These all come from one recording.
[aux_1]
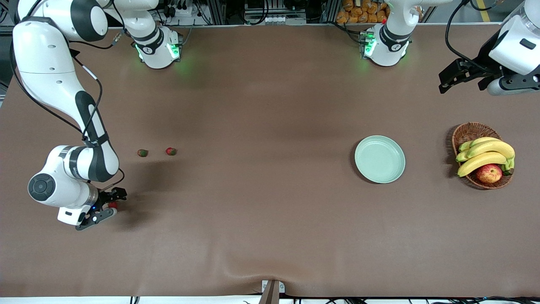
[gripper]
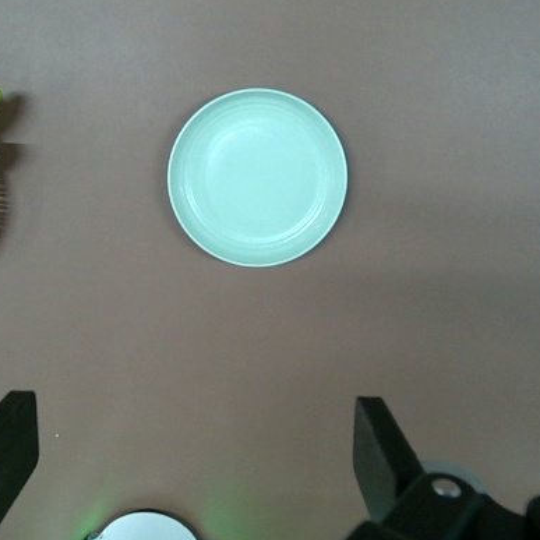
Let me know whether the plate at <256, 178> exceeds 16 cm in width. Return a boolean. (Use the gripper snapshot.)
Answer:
True
